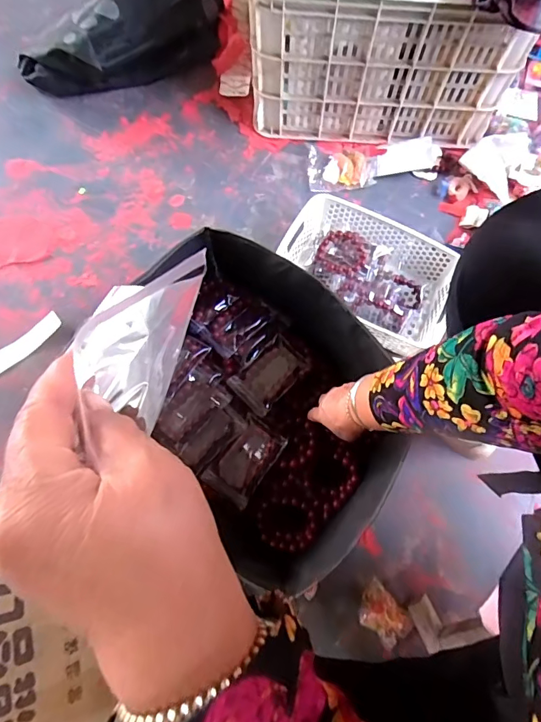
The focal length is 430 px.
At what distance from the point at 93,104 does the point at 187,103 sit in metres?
0.21

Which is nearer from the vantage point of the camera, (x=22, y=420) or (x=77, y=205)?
(x=22, y=420)

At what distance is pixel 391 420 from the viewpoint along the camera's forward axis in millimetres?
449

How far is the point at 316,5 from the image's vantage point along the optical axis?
0.63 metres

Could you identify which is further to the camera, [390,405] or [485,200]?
[485,200]

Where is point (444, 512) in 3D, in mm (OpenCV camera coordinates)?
(275, 237, 684)

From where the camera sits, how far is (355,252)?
0.75 meters

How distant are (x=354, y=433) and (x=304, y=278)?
225 millimetres

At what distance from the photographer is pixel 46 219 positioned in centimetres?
85.4

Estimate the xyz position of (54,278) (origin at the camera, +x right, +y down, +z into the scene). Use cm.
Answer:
(-39.9, -15.5, 81.1)

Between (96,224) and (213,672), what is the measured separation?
0.85m

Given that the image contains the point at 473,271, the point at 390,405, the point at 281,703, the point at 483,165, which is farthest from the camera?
the point at 483,165

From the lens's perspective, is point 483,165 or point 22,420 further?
point 483,165

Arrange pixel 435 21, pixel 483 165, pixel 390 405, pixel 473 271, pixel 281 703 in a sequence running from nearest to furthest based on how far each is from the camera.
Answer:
pixel 281 703, pixel 473 271, pixel 390 405, pixel 435 21, pixel 483 165

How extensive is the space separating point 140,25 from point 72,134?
0.29 m

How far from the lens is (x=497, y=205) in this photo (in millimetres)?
835

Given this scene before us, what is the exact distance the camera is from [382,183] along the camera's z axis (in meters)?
0.87

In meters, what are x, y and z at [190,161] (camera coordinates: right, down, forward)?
(-0.166, -0.421, 0.886)

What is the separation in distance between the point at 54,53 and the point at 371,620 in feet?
3.70

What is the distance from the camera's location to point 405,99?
2.616ft

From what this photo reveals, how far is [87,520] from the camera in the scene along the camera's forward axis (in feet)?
0.47

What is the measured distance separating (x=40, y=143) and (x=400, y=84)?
74.8 centimetres

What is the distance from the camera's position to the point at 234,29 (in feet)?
3.20
